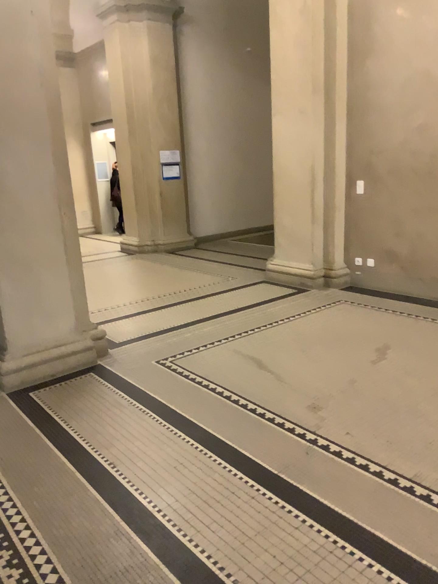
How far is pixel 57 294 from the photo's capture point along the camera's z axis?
145 inches

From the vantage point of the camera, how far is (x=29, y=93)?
3.29 metres

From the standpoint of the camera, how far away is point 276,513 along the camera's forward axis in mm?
2066

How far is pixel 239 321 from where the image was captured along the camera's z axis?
180 inches

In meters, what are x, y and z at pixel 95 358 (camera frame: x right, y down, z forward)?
(-0.98, 0.58, 3.87)

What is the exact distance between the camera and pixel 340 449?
252cm

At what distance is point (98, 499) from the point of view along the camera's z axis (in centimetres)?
222

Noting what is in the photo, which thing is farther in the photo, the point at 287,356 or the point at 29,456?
the point at 287,356

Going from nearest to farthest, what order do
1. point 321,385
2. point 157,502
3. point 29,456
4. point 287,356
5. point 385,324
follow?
point 157,502, point 29,456, point 321,385, point 287,356, point 385,324

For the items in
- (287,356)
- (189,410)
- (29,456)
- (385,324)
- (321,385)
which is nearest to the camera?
(29,456)

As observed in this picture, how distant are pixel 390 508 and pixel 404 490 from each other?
0.48ft

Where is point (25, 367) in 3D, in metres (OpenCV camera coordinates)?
(-1.41, 0.60, 3.52)

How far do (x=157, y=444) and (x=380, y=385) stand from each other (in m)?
1.55

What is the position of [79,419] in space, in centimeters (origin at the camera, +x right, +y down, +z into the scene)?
(-85, 82, 295)

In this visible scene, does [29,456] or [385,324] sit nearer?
[29,456]

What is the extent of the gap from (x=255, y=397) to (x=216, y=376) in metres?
0.42

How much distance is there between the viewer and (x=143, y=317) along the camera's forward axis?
4.82 m

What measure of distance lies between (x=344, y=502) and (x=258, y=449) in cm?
56

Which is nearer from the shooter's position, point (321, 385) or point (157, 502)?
point (157, 502)

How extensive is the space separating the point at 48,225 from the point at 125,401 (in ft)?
4.63

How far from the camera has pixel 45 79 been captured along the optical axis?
10.9ft

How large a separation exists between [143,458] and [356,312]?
2821 millimetres

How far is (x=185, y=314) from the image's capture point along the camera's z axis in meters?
4.82
